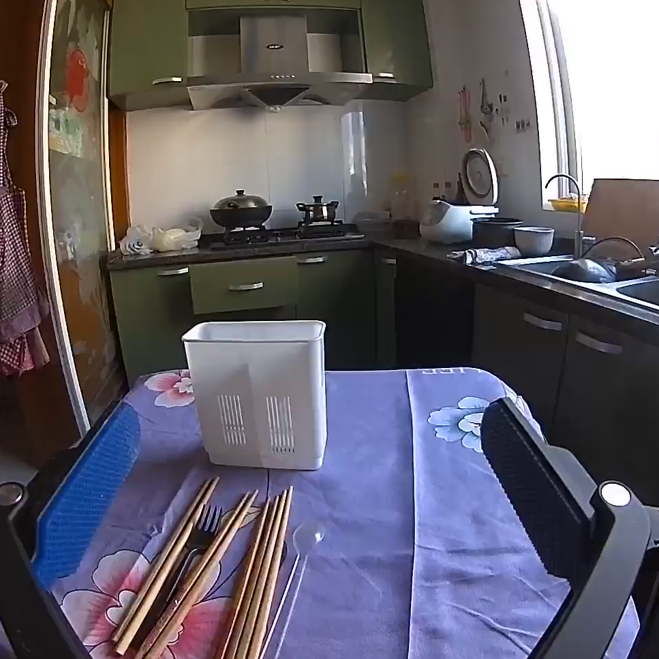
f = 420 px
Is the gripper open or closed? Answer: The gripper is open.
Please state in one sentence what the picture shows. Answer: The picture shows a kitchen in which a gripper is positioned over a cloth-covered table holding a white slotted container, wooden chopsticks, a fork and a clear-handled spoon.
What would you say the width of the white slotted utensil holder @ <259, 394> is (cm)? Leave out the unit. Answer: 13.9
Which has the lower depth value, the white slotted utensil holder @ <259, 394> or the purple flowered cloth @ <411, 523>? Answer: purple flowered cloth
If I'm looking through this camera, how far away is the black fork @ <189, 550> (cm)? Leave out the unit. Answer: 30.8
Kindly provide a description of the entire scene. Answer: In the foreground, a table covered with a purple floral cloth holds an upright white container with slots, and several wooden chopsticks, a dark fork and a spoon lie in front of it, between the two jaws of a gripper. Behind the table is a kitchen with green cabinets, a range hood, and a stove bearing a covered wok and a covered pot. A sink stands beneath a bright window on the right, and a checked garment hangs on the left.
